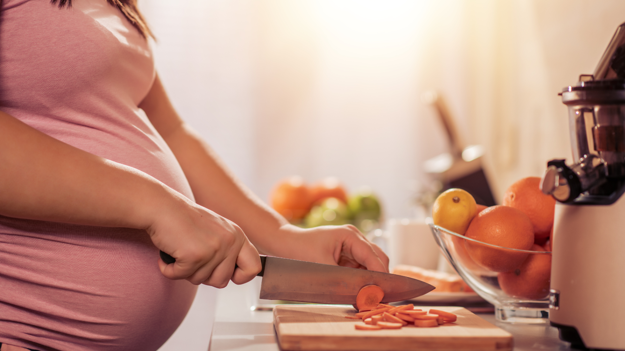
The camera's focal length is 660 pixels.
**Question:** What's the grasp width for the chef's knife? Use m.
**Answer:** Best guess: 0.049 metres.

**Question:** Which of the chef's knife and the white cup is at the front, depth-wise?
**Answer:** The chef's knife is closest.

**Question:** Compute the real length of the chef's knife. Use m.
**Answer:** I'd put the chef's knife at 0.354 metres.

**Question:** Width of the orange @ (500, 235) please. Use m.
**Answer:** I'd put it at 0.086 metres.

